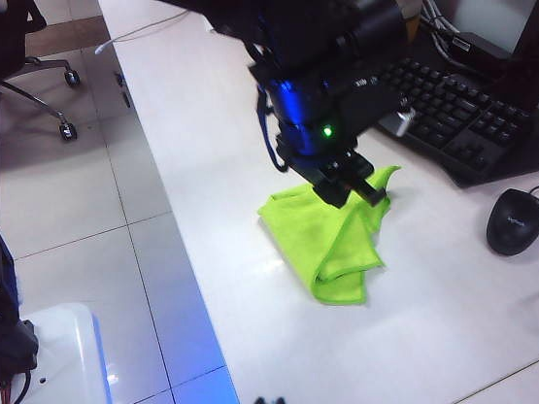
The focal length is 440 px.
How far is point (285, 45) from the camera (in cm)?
31.0
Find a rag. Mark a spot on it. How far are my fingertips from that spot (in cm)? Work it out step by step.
Where the fingertips would meet: at (269, 403), depth ≈ 9.6 cm
Rag: at (329, 243), depth ≈ 51.5 cm
Ahead = object depth - fingertip depth = 51.5 - 9.6 = 41.9 cm
Right of the fingertips ≈ 3.1 cm
Down from the fingertips ≈ -2.4 cm
Straight-line distance = √(ahead² + right² + down²) = √(41.9² + 3.1² + (-2.4)²) = 42.1 cm
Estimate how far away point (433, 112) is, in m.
0.646
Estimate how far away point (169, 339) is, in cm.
127.4
